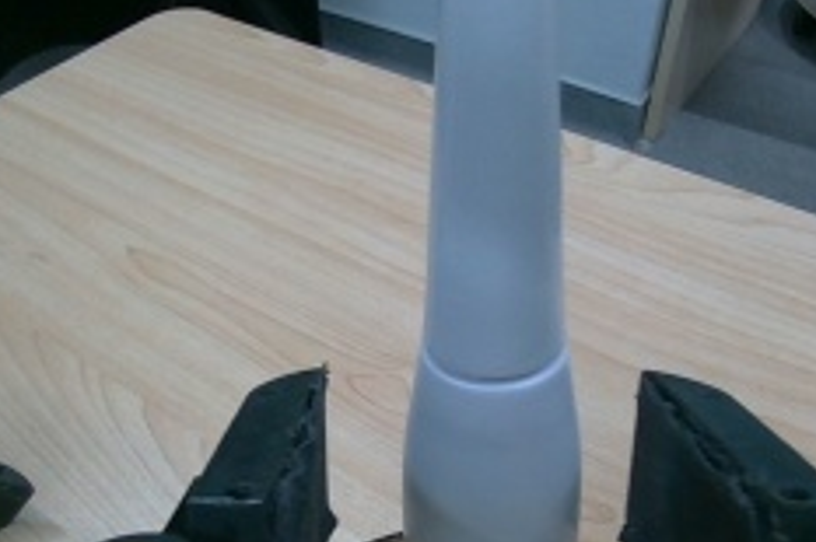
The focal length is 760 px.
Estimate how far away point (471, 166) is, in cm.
5.9
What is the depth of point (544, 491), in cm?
7.4
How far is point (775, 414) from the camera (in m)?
0.26
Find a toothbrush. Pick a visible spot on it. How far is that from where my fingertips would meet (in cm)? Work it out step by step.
Where the fingertips would meet: pixel (475, 424), depth ≈ 11.2 cm
Toothbrush: pixel (492, 428), depth ≈ 7.0 cm
Ahead = object depth − fingertip depth = 7.0 − 11.2 = -4.2 cm
Right of the fingertips ≈ -0.2 cm
Down from the fingertips ≈ -0.2 cm
Total distance = √(ahead² + right² + down²) = √((-4.2)² + (-0.2)² + (-0.2)²) = 4.2 cm
